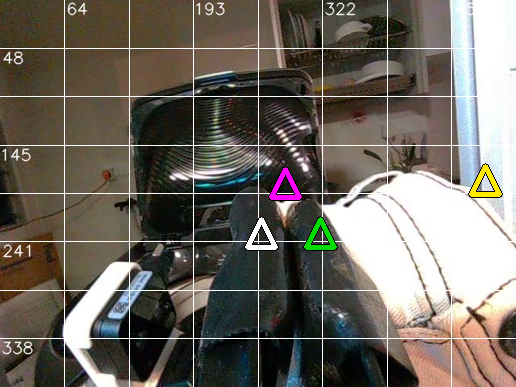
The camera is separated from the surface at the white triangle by 7.0cm.
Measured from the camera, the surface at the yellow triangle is 31.7cm away.
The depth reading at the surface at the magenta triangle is 75.8cm.
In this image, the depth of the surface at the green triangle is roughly 7.3cm.
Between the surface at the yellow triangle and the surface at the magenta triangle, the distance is 46.8cm.
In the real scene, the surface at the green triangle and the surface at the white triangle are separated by 1.3cm, point to point.
